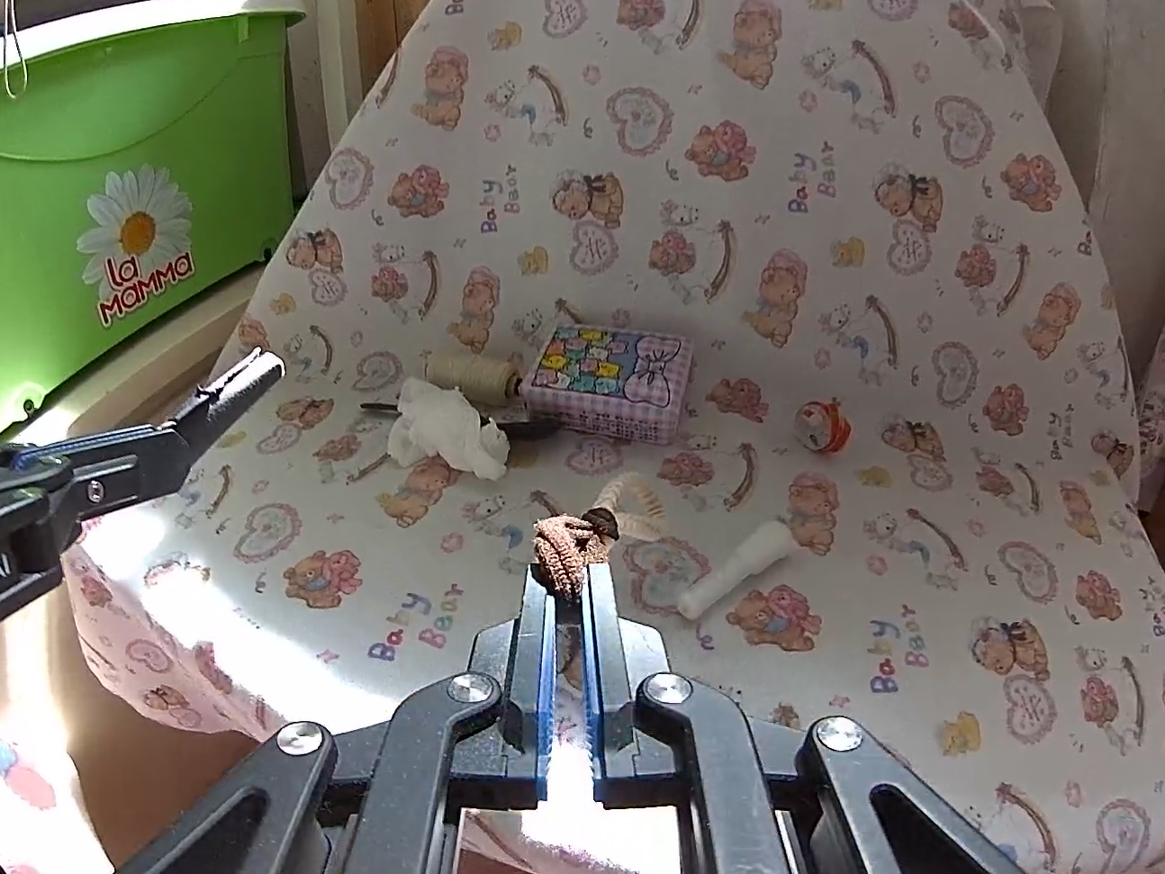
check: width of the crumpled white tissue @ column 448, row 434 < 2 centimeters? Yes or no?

No.

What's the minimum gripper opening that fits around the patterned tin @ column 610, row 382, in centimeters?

7.4

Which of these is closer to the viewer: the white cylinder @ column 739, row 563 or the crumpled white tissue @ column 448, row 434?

white cylinder

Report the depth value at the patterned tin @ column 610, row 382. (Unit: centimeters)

25.0

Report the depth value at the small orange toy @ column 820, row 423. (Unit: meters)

0.234

